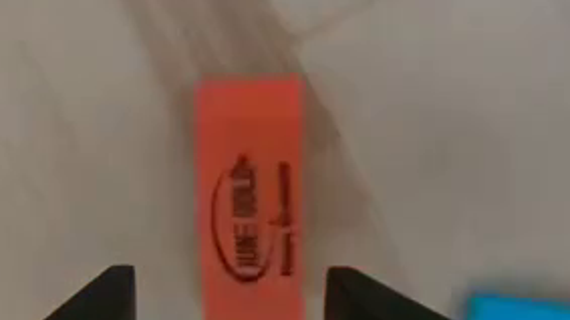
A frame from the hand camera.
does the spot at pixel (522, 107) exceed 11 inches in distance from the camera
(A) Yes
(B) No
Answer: B
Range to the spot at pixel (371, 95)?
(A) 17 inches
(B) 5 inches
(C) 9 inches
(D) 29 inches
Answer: B
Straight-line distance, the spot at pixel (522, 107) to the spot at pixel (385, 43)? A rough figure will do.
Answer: 1 inch
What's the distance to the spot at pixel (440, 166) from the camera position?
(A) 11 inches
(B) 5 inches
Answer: B
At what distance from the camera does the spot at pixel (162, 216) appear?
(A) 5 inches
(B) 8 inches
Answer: A
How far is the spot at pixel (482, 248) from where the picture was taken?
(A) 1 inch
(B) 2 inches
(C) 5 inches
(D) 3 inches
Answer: C
